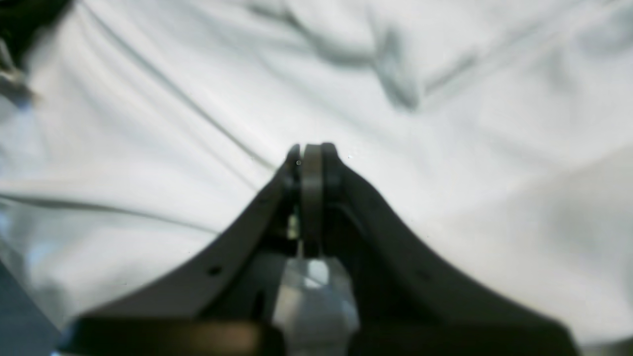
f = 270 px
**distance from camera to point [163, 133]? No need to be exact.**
Looks like 21 centimeters.

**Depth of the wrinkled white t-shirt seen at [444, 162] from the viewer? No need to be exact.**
Roughly 15 centimeters from the viewpoint.

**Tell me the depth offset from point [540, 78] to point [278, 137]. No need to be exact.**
Just about 5 centimeters.

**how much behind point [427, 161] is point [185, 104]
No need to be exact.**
By about 6 centimeters.

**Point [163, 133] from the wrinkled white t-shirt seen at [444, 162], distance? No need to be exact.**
Close to 20 centimeters.

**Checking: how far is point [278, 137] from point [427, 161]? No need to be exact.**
Roughly 9 centimeters.

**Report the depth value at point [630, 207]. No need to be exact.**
It's 12 centimeters away.

